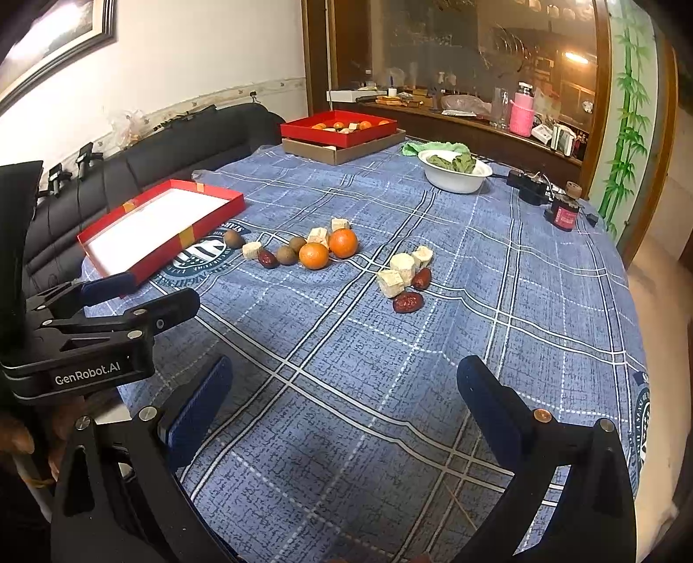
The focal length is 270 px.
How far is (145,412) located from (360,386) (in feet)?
0.524

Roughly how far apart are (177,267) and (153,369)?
27.6 cm

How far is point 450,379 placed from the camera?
19.6 cm

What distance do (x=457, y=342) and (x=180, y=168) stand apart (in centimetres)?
138.9

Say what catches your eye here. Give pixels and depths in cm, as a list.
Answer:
- empty red tray [189, 237]: 34.0 cm

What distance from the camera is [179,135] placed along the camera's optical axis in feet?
3.366

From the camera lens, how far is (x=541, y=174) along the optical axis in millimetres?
420

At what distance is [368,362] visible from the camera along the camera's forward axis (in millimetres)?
213

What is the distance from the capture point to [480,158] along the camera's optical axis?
675 mm

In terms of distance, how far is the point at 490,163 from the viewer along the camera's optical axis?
0.612 metres

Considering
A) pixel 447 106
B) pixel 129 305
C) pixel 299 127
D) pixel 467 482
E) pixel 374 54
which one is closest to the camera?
pixel 467 482

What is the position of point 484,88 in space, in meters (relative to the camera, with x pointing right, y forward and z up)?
(0.552, 0.766, 0.771)

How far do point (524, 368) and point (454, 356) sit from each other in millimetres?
71

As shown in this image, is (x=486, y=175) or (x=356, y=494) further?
(x=486, y=175)

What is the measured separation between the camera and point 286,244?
345 millimetres

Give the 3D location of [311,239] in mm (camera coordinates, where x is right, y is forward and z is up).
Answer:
(-42, 319, 50)

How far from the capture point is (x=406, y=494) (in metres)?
0.132

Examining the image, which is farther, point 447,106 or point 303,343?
point 447,106
